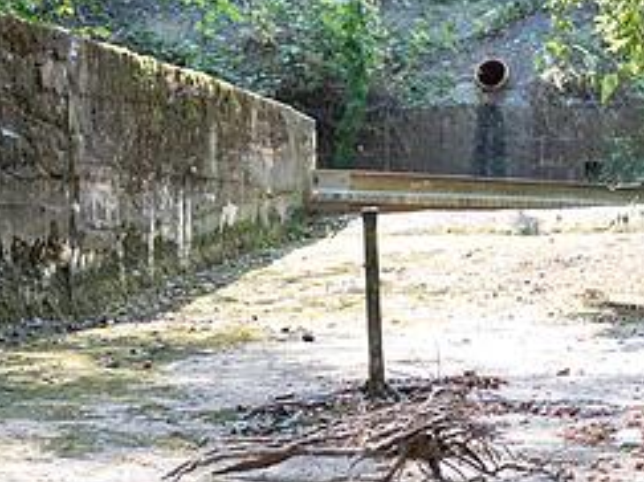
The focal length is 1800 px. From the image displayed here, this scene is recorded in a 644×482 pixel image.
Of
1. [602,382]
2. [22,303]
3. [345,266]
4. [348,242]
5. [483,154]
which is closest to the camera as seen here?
[602,382]

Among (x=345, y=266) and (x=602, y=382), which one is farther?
(x=345, y=266)

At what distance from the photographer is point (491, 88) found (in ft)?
59.7

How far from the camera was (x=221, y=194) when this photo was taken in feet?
35.2

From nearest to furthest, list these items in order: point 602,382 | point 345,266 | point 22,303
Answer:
point 602,382 < point 22,303 < point 345,266

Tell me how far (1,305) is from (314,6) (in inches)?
470

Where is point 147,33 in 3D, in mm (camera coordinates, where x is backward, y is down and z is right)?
(-18981, -2198, -1847)

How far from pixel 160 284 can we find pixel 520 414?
474 centimetres

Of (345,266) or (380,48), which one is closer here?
(345,266)

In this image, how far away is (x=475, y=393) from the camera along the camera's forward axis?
16.0 feet

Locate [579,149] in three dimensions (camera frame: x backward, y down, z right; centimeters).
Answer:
(-1777, -90, 255)

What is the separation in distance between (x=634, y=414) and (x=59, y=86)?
12.0 ft

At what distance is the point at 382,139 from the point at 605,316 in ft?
36.2

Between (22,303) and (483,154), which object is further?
(483,154)

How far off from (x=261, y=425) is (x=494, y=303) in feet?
12.6

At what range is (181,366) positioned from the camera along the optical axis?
19.0 ft

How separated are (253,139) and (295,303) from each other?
3547 mm

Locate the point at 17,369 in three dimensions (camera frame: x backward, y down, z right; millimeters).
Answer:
(-5647, 396, -944)

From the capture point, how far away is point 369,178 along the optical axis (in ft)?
50.4

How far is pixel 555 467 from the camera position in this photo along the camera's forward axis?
148 inches

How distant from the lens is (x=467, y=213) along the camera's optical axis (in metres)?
12.4

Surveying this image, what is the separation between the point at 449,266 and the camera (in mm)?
9420

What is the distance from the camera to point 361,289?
865 centimetres
